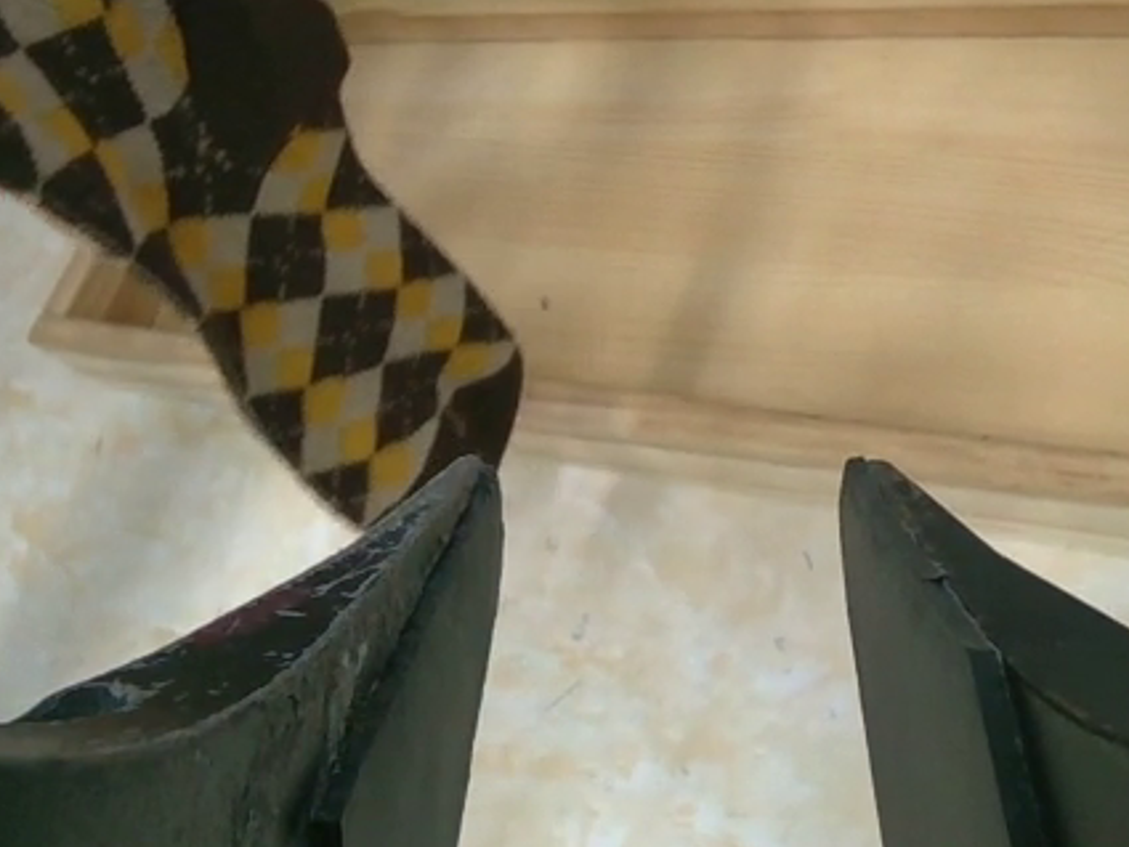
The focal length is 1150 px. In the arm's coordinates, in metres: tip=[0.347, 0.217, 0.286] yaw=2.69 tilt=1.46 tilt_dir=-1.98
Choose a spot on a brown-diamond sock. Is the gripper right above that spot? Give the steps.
Brown-diamond sock: pixel (112, 126)
Going straight down, the gripper lands at: (958, 831)
Offset right in the picture ≈ -0.142 m
Offset up in the picture ≈ 0.114 m
Picture right, in the arm's axes = (cos(yaw), sin(yaw)) = (cos(2.69), sin(2.69)) = (-0.900, 0.436)
Picture up, in the arm's axes = (-sin(yaw), cos(yaw)) = (-0.436, -0.900)
Move = offset right · picture right + offset up · picture up = -0.142 · (-0.900, 0.436) + 0.114 · (-0.436, -0.900) = (0.078, -0.165) m
Target = tip + move = (0.347, 0.217) + (0.078, -0.165) = (0.425, 0.052) m
Distance to move = √(0.078² + (-0.165)²) = 0.183 m
Lined up (within 0.02 m)? 0.183 ≥ 0.02, so no
